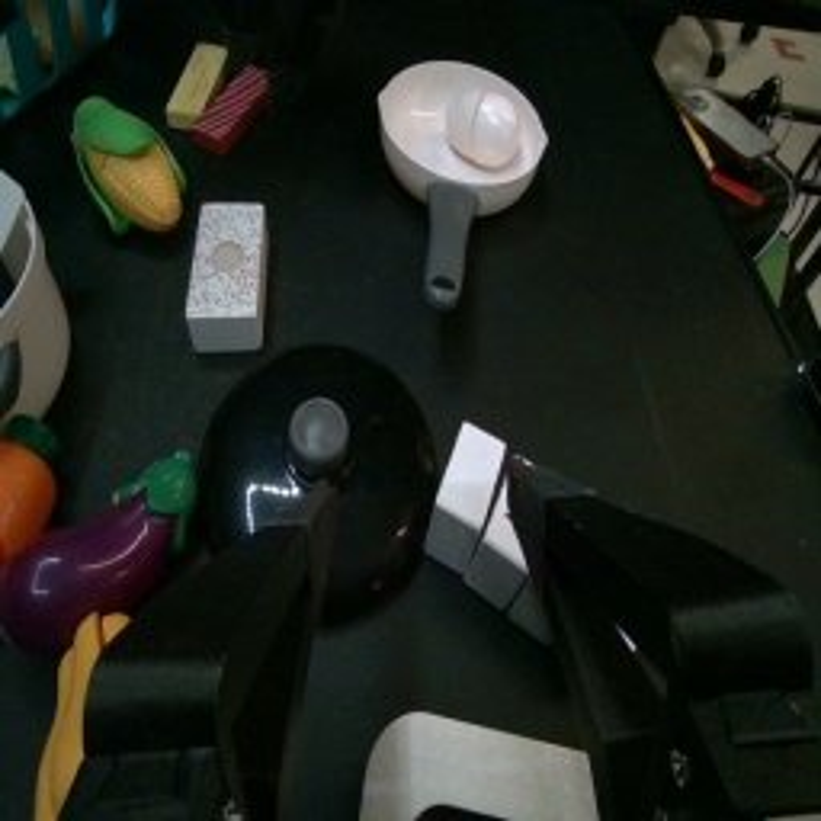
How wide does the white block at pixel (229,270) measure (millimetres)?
39 millimetres.
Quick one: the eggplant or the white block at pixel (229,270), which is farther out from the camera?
The white block.
